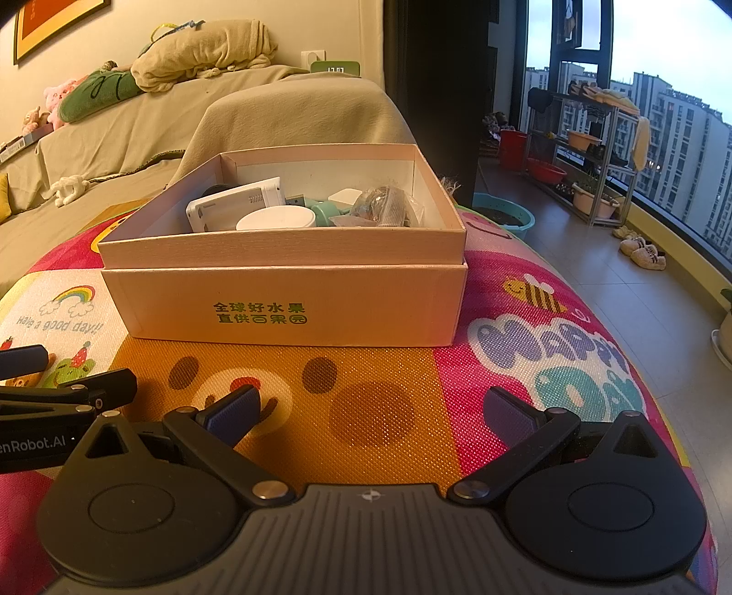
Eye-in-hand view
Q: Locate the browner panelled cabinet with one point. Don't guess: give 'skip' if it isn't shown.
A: skip
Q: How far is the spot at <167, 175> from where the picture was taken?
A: around 73.9cm
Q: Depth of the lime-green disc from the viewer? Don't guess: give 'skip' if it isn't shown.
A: skip
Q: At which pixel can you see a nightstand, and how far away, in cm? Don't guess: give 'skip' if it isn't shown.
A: skip
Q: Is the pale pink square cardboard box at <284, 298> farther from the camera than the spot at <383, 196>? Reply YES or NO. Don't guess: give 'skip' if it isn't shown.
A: NO
